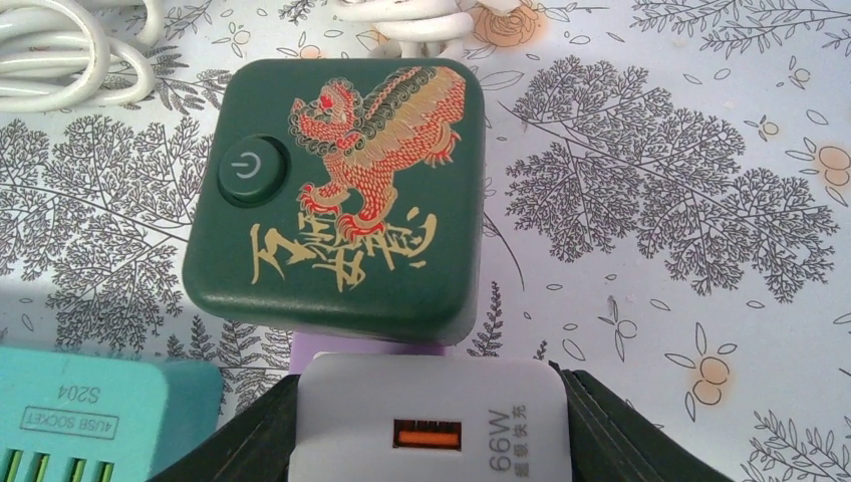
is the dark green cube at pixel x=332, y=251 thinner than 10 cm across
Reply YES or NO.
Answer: YES
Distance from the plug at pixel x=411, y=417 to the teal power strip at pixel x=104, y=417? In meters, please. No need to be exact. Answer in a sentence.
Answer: From the teal power strip at pixel x=104, y=417 to the plug at pixel x=411, y=417 it is 0.12 m.
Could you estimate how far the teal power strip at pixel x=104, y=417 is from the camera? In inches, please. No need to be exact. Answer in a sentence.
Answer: In this image, the depth of the teal power strip at pixel x=104, y=417 is roughly 5 in.
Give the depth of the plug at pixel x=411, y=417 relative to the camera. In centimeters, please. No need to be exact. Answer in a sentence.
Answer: Measured from the camera, the plug at pixel x=411, y=417 is 8 cm away.
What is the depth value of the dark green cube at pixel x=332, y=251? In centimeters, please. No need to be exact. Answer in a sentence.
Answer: The dark green cube at pixel x=332, y=251 appears at a camera distance of 8 cm.
